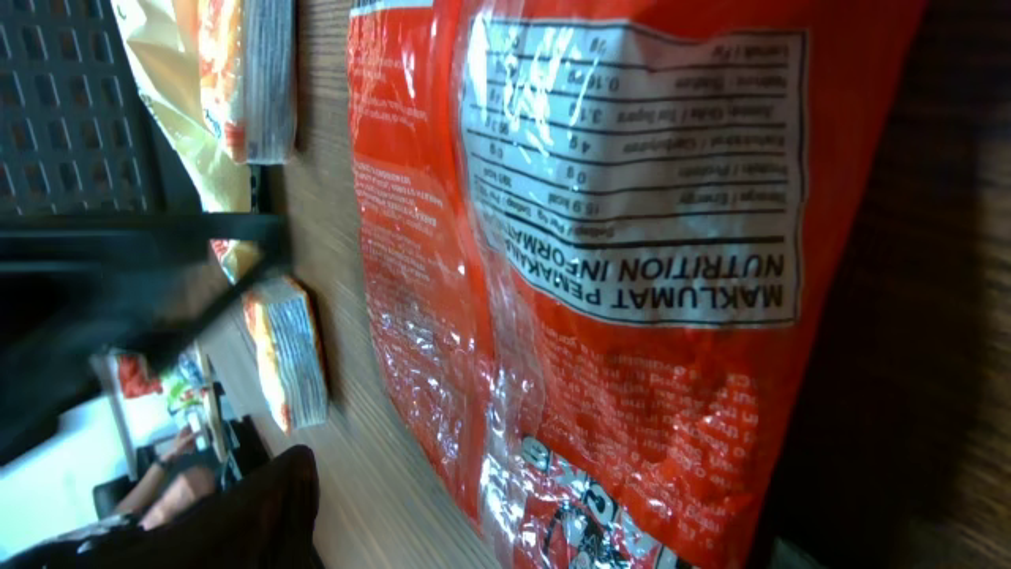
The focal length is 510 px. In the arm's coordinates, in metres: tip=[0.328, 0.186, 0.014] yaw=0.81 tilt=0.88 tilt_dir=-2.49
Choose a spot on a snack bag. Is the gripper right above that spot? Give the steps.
Snack bag: pixel (616, 147)
Spot straight below the gripper: (499, 471)
Error right in the picture ~ 0.026 m
Error up in the picture ~ 0.059 m
Picture right, in the arm's axes = (cos(yaw), sin(yaw)) = (cos(0.81), sin(0.81)) = (0.689, 0.724)
Picture up, in the arm's axes = (-sin(yaw), cos(yaw)) = (-0.724, 0.689)
Move = error right * picture right + error up * picture up = 0.026 * (0.689, 0.724) + 0.059 * (-0.724, 0.689) = (-0.025, 0.059) m
Target = tip + move = (0.328, 0.186) + (-0.025, 0.059) = (0.303, 0.245) m
Distance to move = sqrt((-0.025)**2 + 0.059**2) = 0.064 m
Lined up (within 0.02 m)? 0.064 >= 0.02, so no
